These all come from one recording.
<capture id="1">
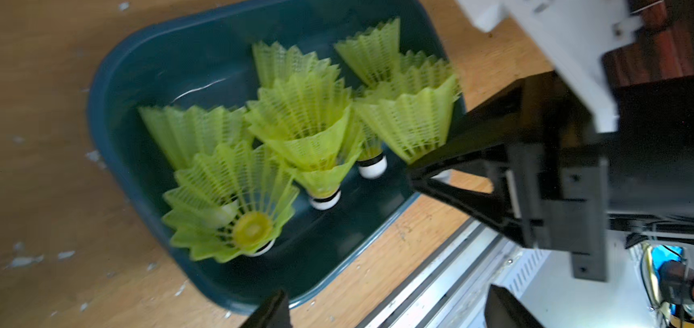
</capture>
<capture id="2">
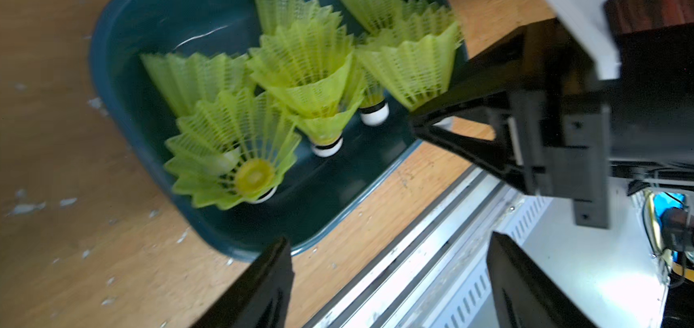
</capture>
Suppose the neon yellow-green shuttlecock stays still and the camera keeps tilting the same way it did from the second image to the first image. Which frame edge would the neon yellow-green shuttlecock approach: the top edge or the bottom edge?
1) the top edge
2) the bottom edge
2) the bottom edge
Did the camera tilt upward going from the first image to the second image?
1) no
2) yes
1) no
